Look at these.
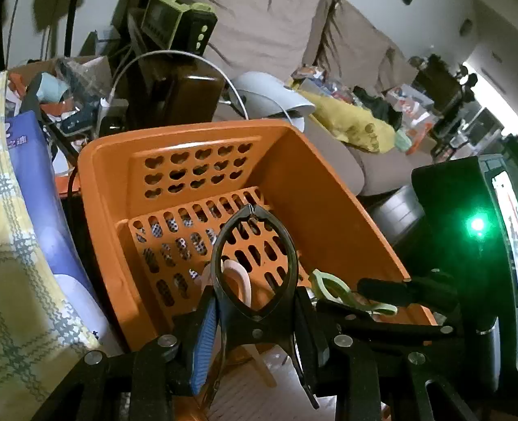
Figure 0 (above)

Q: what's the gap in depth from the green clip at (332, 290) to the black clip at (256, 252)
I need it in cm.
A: 6.4 cm
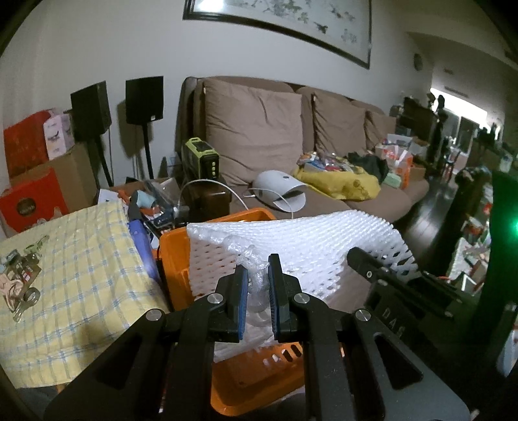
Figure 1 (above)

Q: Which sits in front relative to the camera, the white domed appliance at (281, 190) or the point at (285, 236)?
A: The point at (285, 236)
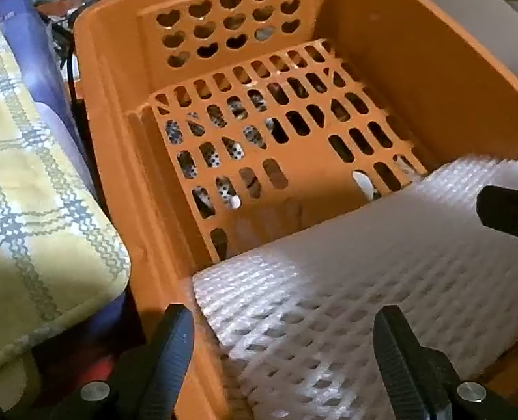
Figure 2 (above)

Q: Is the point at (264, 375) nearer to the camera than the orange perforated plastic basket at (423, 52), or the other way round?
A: The point at (264, 375)
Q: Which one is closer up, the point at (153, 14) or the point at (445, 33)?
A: The point at (445, 33)
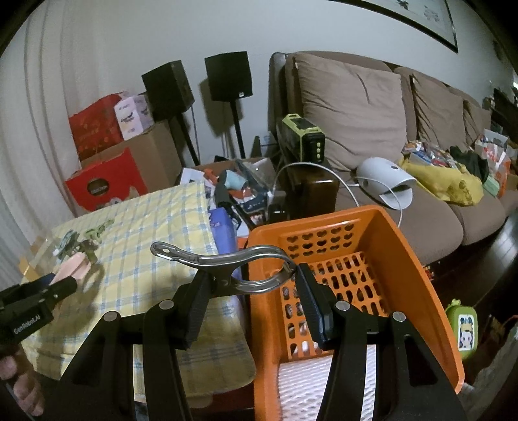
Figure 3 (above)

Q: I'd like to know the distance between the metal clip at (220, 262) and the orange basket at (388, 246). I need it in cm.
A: 27.8 cm
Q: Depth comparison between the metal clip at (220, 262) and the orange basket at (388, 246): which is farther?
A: The orange basket
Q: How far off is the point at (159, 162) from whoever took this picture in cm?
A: 66.7 cm
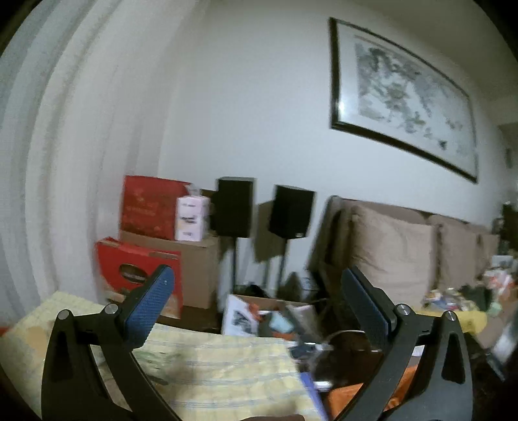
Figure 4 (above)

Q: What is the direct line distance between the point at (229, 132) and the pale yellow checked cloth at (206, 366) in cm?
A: 99.3 cm
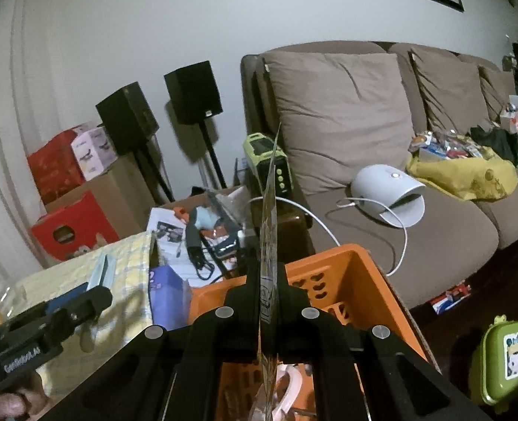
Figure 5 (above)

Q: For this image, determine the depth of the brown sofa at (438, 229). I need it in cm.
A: 44.1 cm
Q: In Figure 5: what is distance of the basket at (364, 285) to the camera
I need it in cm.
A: 24.9 cm
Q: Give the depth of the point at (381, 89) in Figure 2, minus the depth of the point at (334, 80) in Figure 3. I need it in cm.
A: -31.2 cm
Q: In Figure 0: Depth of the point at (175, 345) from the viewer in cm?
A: 7.2 cm
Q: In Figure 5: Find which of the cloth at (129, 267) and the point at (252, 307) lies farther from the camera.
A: The cloth at (129, 267)
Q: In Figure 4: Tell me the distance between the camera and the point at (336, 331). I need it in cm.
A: 52.5 cm
